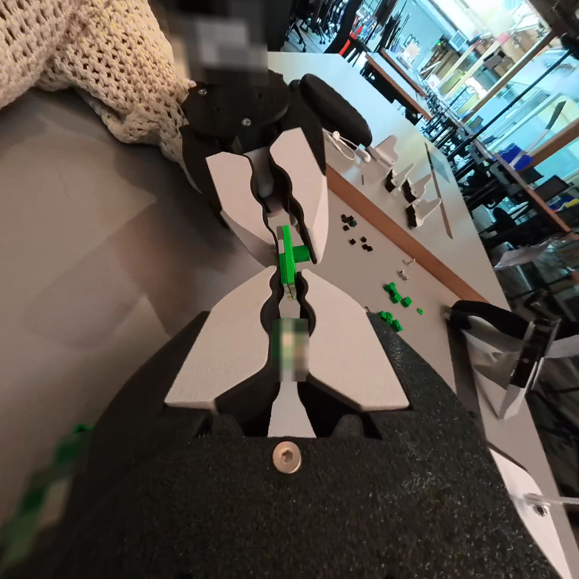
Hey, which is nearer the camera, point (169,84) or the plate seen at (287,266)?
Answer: plate seen at (287,266)
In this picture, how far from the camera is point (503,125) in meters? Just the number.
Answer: 4.649
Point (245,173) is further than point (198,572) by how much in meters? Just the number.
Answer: 0.121
